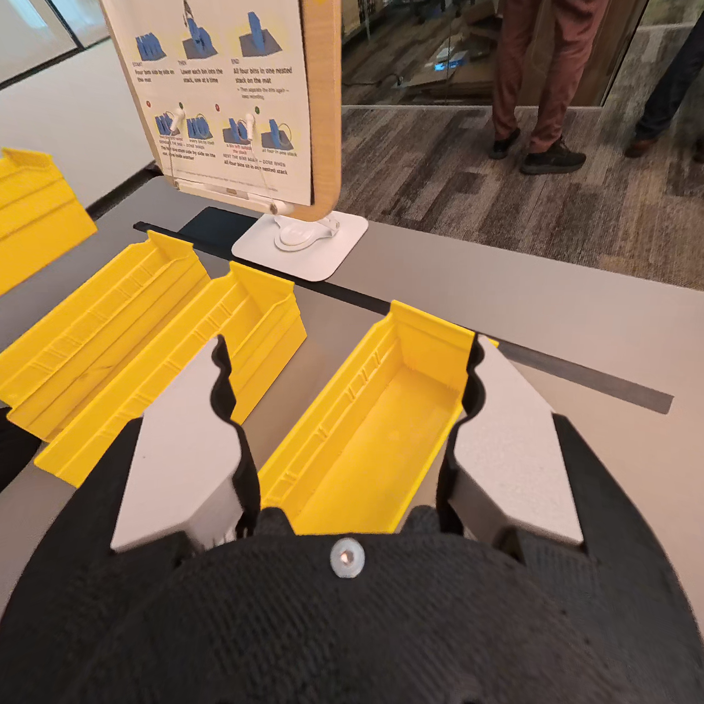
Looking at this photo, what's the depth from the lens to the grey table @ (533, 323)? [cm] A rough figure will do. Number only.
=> 37
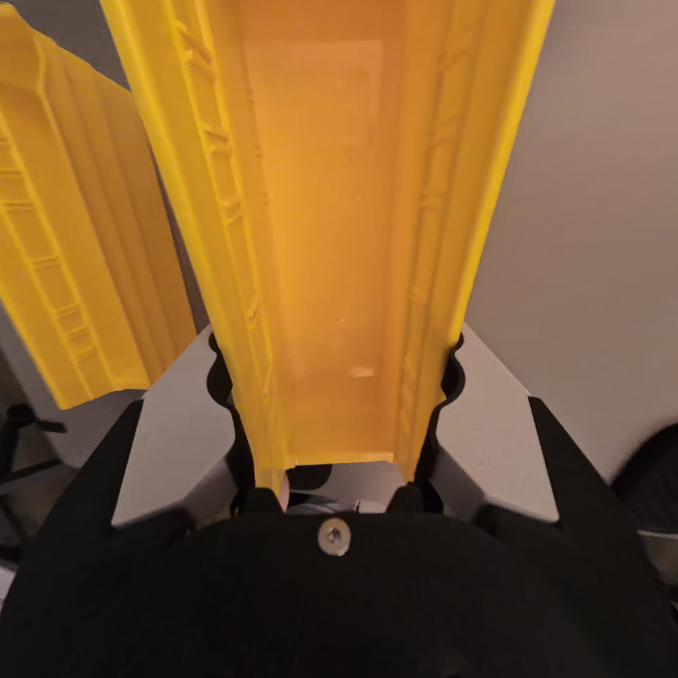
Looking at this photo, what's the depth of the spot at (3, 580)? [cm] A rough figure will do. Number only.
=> 52
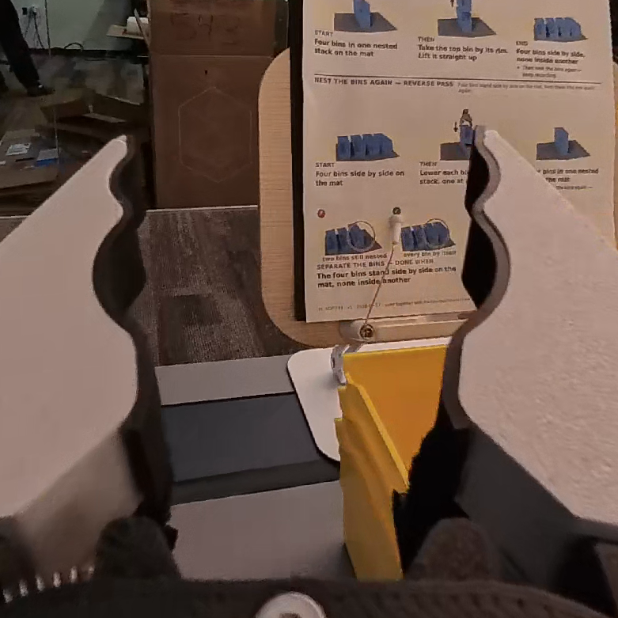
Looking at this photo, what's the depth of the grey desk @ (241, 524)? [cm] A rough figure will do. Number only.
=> 52
